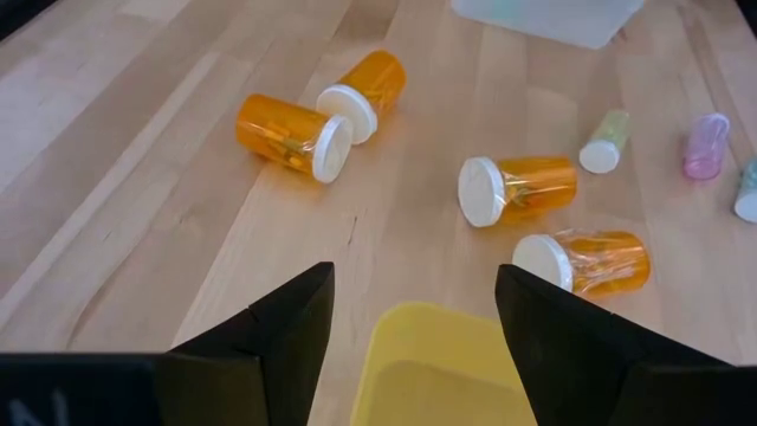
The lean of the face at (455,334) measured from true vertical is 2 deg.
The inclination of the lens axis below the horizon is 57 deg.
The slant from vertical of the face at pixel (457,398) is 89 deg.
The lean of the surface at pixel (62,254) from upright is 90 deg.
